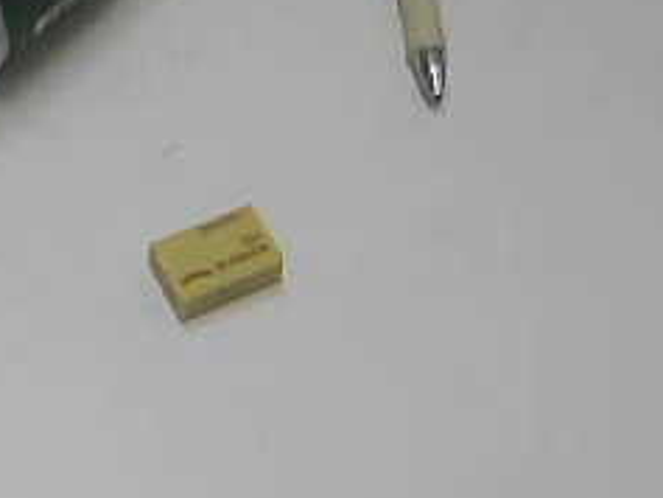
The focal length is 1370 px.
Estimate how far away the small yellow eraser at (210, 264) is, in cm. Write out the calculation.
Real size ≈ 3.3 cm
Opposite edges: (164, 284), (272, 238)
Apparent size = √((272 - 164)² + (284 - 238)²) = 117 px
Distance = focal length × real size / apparent size = 1370 × 3.3 / 117 = 38.6 cm
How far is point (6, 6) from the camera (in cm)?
37.6
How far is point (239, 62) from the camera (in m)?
0.419
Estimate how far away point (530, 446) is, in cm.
36.3
